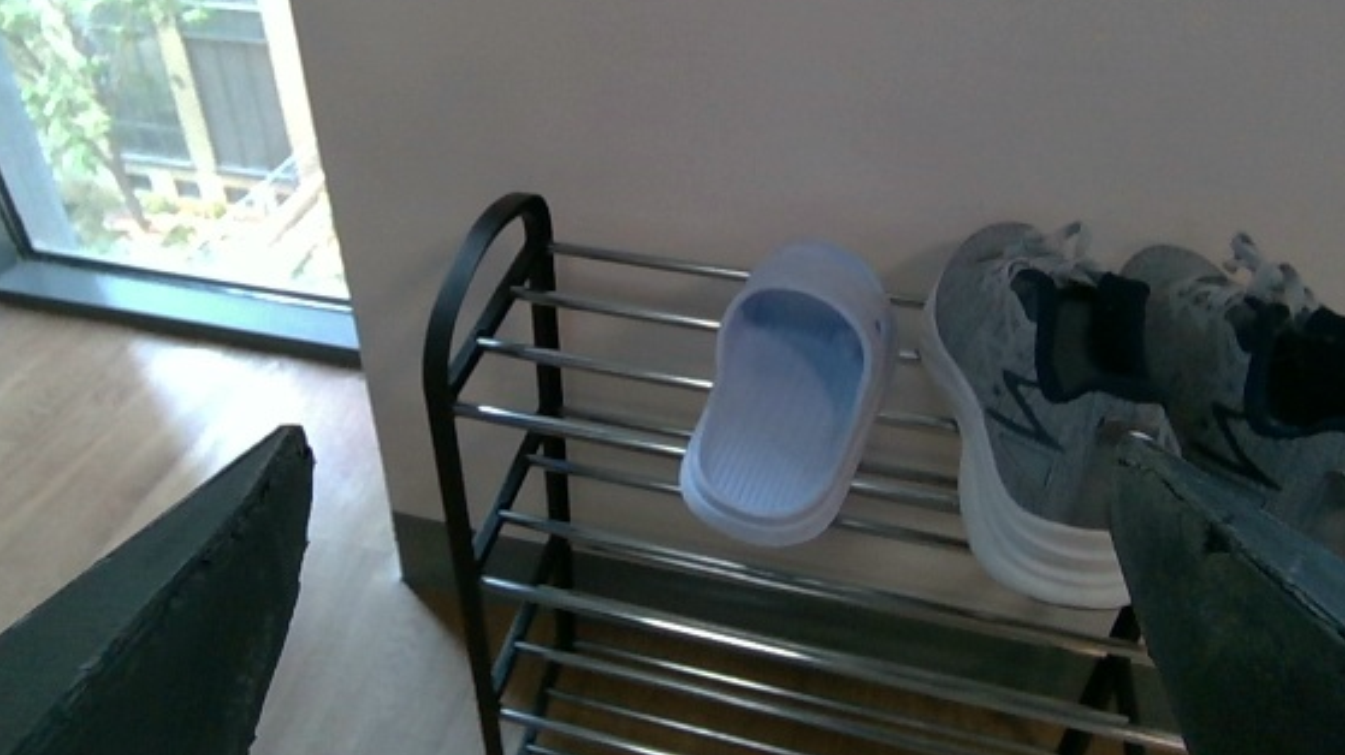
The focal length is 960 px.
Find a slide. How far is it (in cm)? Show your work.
Position in the image: (787, 390)
Edge pixels: (715, 372), (874, 420)
Span in the image = sqrt((874 - 715)^2 + (420 - 372)^2) = 166 px
True span: about 9.0 cm
Depth = focal length * true span / span in the image = 960 * 9.0 / 166 = 52.0 cm
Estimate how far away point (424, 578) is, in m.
1.078
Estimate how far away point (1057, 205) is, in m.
0.617
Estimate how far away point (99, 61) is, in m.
1.403
